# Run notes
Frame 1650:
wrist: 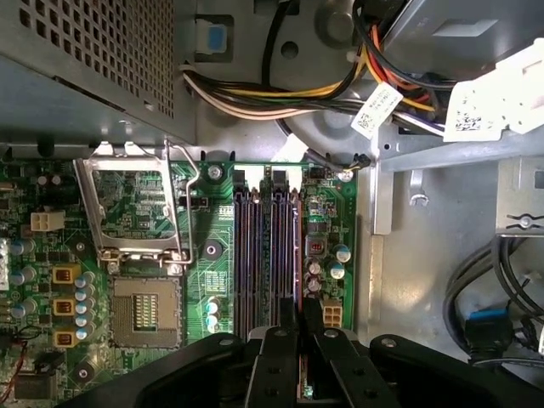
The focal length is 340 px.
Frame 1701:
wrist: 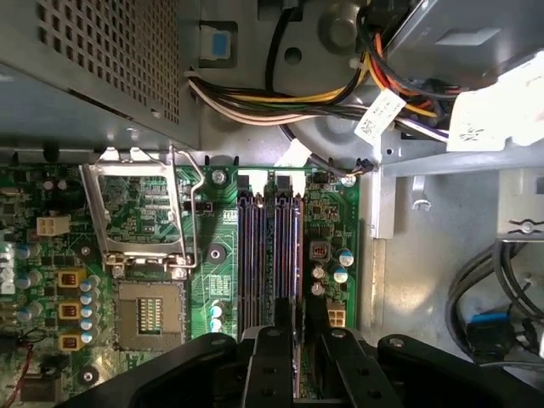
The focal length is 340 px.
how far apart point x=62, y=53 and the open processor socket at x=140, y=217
130 mm
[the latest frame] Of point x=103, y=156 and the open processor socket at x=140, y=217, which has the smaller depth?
Point x=103, y=156
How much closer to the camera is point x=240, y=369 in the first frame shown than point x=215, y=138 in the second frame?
92 mm
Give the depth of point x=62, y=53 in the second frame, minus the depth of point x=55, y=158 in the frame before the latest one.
-117 mm
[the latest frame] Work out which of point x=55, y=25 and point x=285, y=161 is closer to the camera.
Point x=55, y=25
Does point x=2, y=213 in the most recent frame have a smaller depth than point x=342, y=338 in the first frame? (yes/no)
No
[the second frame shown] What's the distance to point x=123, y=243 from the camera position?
184 mm
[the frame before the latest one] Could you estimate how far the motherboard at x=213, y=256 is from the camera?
189 mm
